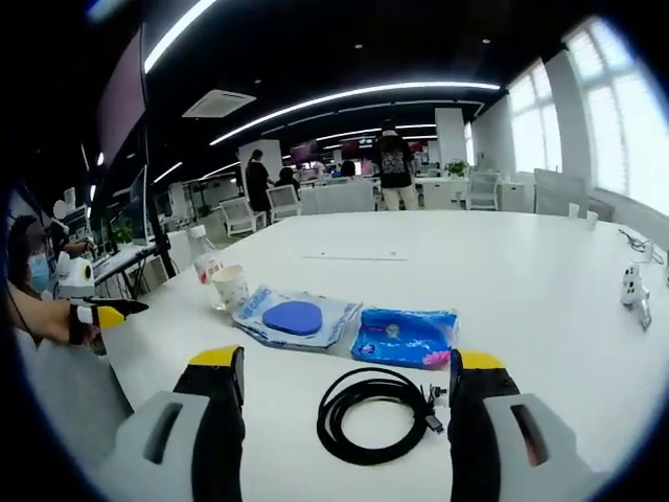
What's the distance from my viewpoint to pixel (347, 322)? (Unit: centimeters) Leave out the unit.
30.6

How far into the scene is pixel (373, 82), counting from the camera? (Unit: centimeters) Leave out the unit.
307.3

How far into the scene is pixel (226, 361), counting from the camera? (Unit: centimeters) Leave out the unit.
8.3

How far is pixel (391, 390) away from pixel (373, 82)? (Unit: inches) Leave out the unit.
172.8

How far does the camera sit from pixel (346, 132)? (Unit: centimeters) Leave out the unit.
512.5

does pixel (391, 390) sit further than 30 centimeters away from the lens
no

